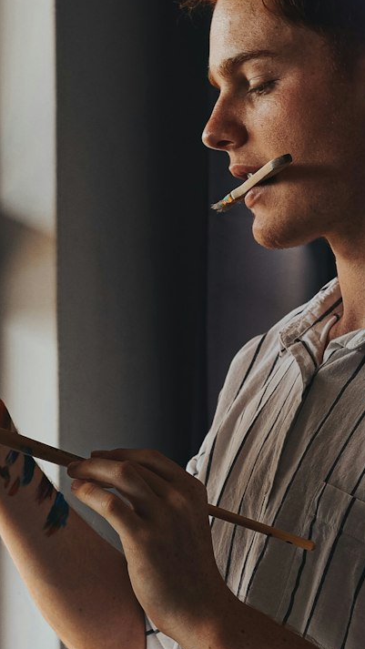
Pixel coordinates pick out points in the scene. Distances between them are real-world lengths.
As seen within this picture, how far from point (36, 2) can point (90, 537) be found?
755 mm

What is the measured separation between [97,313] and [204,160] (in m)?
0.27

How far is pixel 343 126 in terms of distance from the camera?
3.25 ft

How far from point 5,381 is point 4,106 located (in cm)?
36

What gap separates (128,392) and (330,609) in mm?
784

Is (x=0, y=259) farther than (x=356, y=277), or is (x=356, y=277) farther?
(x=0, y=259)

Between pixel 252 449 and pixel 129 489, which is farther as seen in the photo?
pixel 252 449

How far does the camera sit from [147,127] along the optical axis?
1.70 meters

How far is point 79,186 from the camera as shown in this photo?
5.27 ft

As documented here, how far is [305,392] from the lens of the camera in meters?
1.04

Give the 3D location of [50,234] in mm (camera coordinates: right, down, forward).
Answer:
(-169, -115, 1580)

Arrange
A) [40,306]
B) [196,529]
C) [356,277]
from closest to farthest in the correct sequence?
1. [196,529]
2. [356,277]
3. [40,306]

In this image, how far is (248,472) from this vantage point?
107 centimetres

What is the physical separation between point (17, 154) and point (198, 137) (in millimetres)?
263

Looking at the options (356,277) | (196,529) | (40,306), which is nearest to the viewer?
(196,529)

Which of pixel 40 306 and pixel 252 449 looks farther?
pixel 40 306

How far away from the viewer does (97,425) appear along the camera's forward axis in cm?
164

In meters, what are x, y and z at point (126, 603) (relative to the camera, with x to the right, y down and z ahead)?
(-0.05, 0.26, 1.12)

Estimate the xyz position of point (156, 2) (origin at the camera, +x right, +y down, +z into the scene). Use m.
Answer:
(-0.04, -0.44, 1.70)

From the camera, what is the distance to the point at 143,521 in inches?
32.4

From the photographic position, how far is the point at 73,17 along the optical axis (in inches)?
62.5

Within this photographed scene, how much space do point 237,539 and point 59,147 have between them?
2.28 feet

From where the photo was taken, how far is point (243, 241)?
163 centimetres
